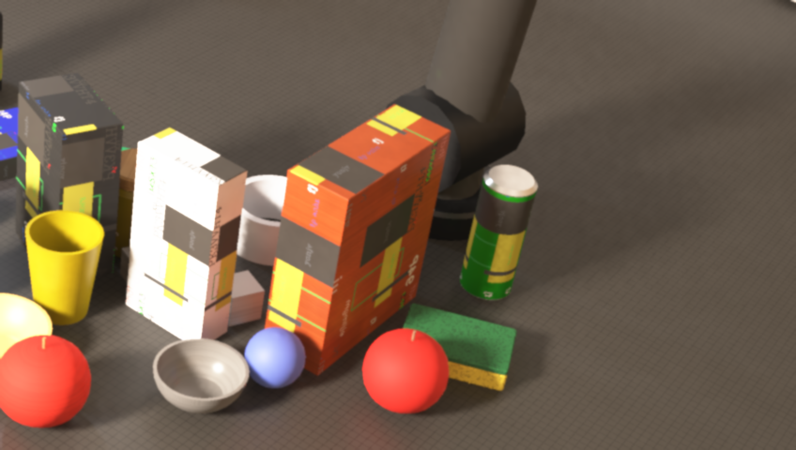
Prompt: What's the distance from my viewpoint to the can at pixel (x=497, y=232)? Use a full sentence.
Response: The photo places the can at pixel (x=497, y=232) at a depth of 1.43 m.

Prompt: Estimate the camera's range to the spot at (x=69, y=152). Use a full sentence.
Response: The z-distance from the camera to the spot at (x=69, y=152) is 1.31 m.

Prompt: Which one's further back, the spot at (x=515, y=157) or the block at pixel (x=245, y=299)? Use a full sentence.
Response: As for the spot at (x=515, y=157) and the block at pixel (x=245, y=299), the farther away is the spot at (x=515, y=157).

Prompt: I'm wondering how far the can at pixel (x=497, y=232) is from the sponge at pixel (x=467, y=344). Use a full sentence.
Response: Between the sponge at pixel (x=467, y=344) and the can at pixel (x=497, y=232), the distance is 0.12 m.

